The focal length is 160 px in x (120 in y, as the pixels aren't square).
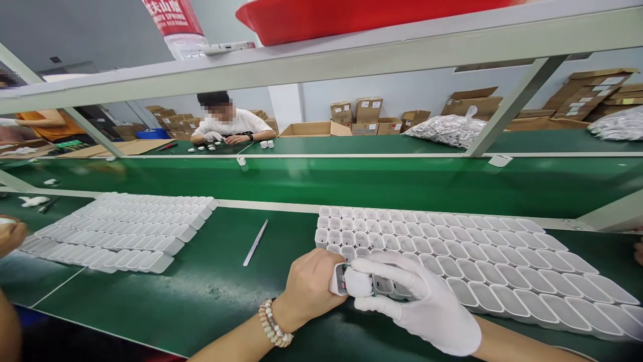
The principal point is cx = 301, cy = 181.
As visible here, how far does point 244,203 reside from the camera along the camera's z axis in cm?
50.6

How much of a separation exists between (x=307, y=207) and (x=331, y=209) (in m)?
0.063

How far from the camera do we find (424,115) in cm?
278.9

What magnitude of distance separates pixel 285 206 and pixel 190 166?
1141mm

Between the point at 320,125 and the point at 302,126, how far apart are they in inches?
7.02

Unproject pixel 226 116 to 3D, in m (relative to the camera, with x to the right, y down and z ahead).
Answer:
(-0.474, -0.551, 1.015)

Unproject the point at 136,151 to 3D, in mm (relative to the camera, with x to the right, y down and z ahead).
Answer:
(-1326, -327, 1285)

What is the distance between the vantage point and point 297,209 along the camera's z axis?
17.18 inches

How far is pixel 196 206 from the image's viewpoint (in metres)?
0.500

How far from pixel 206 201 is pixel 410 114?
372.4cm

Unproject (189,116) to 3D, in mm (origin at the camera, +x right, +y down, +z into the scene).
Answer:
(-2817, -2180, 4014)

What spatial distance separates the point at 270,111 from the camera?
10.821ft

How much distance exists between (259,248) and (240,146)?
1.049 meters

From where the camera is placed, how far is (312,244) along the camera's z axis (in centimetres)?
38.6

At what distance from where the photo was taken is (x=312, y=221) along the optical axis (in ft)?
1.463

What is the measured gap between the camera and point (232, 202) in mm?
531

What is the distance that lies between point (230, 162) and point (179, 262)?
1.023 meters

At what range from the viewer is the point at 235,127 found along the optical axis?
1164 millimetres
